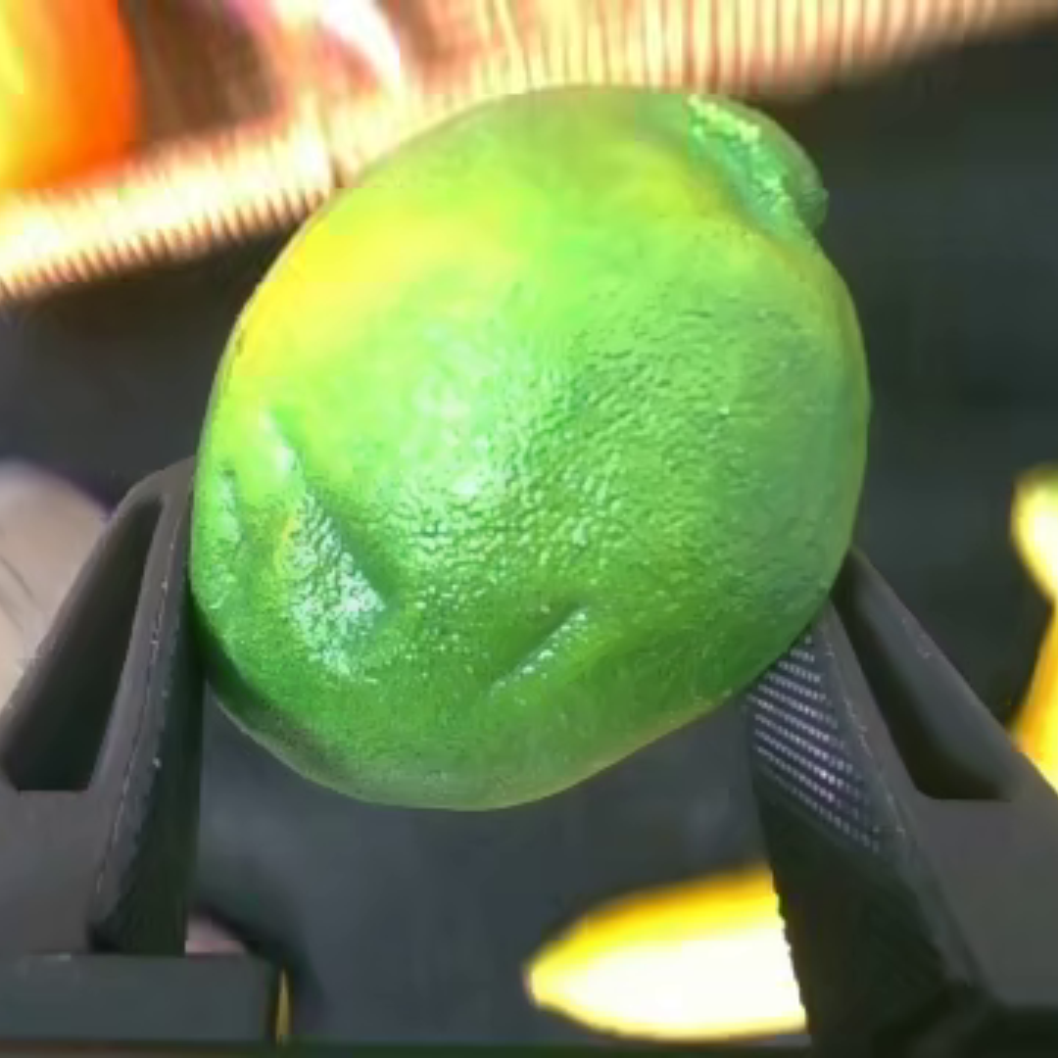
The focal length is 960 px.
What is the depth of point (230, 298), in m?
0.229
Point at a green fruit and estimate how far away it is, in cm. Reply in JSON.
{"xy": [533, 456], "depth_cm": 8.1}
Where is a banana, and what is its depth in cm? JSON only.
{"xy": [665, 968], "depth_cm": 24.6}
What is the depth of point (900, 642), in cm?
10.3
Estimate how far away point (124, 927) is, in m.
0.079
